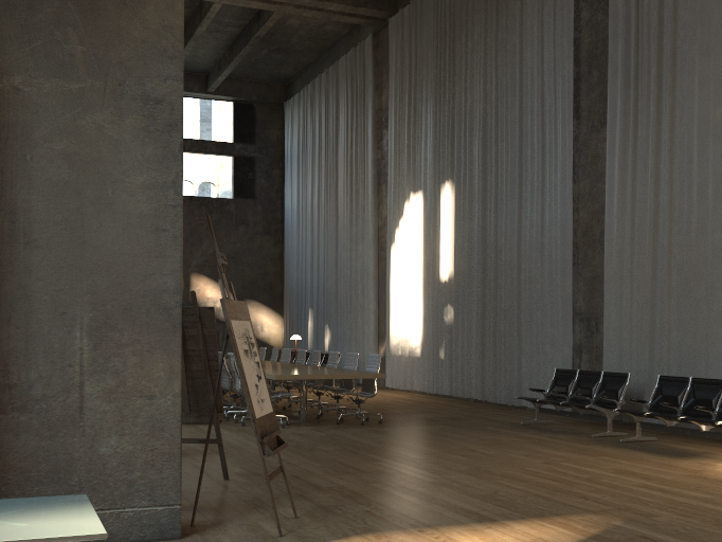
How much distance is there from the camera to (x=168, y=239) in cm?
599

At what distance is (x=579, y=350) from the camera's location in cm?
1461

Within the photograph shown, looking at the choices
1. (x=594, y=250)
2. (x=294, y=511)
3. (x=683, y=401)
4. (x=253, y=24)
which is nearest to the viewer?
(x=294, y=511)

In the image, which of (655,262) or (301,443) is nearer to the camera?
(301,443)

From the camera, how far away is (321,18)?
22.8 meters

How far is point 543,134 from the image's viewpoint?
51.3ft

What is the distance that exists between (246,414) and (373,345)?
26.0ft

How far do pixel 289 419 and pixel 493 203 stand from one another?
5.77 metres

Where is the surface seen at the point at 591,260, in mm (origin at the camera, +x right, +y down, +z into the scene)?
(3609, -159, 14430)

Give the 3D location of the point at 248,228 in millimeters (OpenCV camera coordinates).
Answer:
(-3602, -1349, 30461)

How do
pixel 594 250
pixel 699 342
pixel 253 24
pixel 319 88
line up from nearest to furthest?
pixel 699 342
pixel 594 250
pixel 253 24
pixel 319 88

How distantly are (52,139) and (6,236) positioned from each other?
64 cm

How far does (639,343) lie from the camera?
1290 cm

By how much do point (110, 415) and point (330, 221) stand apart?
2020cm

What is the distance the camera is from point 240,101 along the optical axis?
30655mm

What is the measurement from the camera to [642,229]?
12996mm

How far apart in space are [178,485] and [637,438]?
706 cm

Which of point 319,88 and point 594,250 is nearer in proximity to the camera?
point 594,250

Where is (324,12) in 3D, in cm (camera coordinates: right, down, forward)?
(-83, -602, 2239)

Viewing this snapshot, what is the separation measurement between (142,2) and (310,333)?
21391mm

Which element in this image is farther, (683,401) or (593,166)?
(593,166)

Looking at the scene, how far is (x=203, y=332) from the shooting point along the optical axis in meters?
8.05

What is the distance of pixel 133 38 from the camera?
5.99 meters
